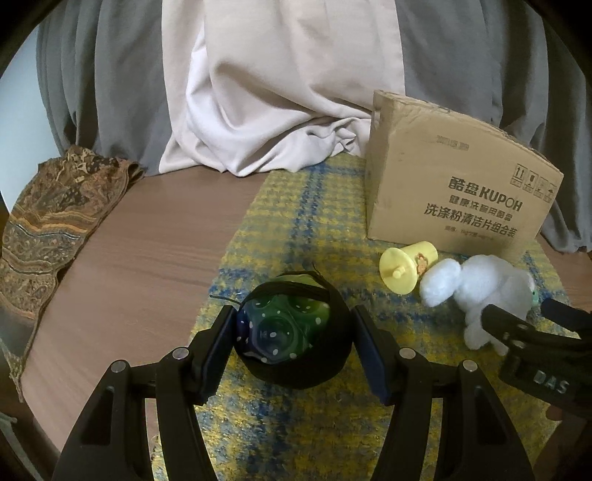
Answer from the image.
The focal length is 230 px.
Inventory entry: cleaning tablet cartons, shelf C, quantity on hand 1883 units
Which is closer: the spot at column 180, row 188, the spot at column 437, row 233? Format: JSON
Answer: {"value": "spot at column 437, row 233"}
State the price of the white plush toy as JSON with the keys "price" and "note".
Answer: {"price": null, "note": "The photo doesn't show what the toy cost, so I can't tell."}
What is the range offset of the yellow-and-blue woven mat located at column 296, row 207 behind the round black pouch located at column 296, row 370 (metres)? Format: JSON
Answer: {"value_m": 0.206}
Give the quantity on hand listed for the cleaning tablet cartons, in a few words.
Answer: 1883 units
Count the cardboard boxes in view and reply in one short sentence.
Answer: There is one cardboard box.
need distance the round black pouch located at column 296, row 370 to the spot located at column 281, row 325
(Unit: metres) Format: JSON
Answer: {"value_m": 0.021}
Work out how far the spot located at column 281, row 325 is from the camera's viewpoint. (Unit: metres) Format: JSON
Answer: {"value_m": 0.089}
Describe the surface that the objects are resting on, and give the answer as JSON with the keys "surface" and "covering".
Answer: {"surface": "brown wood-look tabletop", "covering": "yellow and blue checked woven cloth"}
